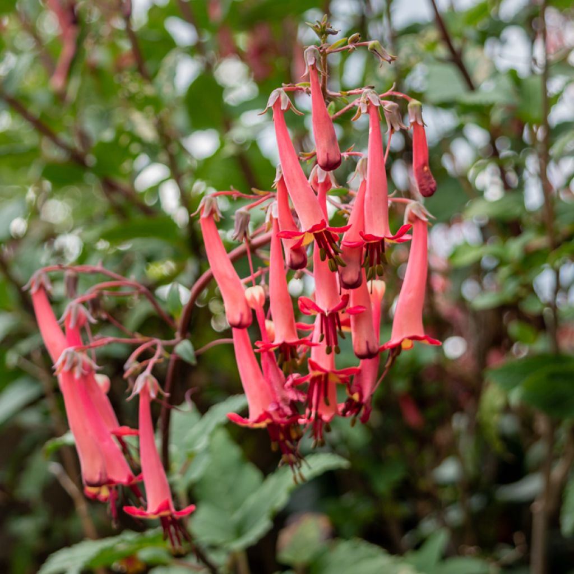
The overall length of the pink flower tube at 376,195 works out to 4.4 cm.
In this photo, of the pink flower tube at 376,195 and the green leaf at 277,498, the more distant one is the green leaf.
